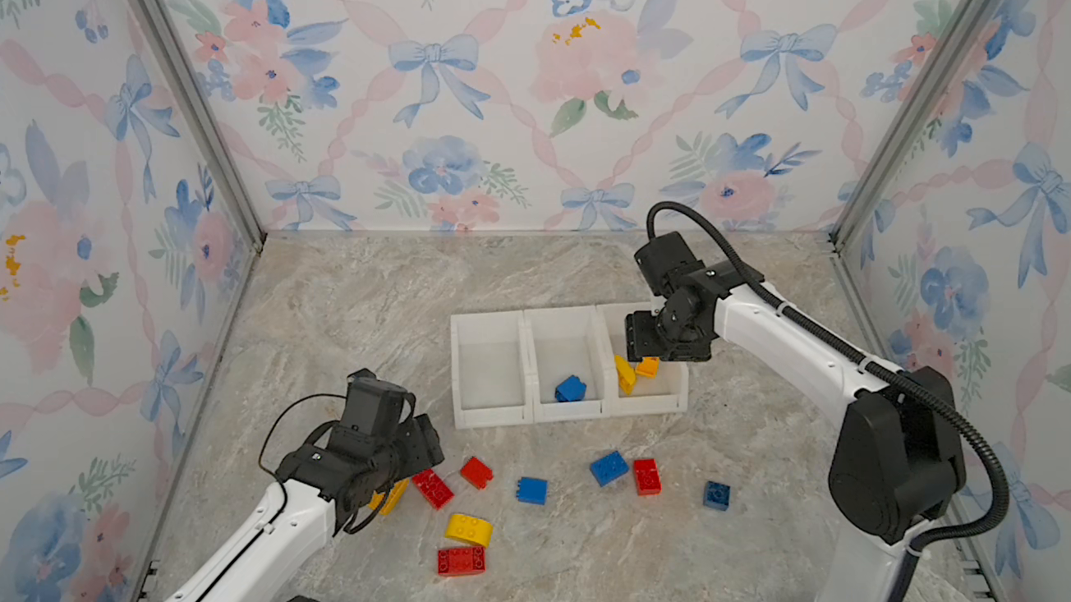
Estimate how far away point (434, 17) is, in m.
0.934
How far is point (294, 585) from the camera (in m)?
0.821
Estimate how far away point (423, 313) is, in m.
1.109
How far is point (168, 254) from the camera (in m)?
0.978
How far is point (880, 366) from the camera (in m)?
0.532
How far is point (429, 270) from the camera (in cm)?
118.0
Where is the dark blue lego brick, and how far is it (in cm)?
(717, 496), 87.9 cm
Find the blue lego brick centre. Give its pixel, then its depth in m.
(529, 490), 0.908 m
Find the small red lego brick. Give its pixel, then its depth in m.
(477, 472), 0.918 m
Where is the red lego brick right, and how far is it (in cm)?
(648, 484), 89.7 cm
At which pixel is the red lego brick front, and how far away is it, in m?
(454, 560), 0.825 m
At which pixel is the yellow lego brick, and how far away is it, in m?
(479, 530), 0.855 m
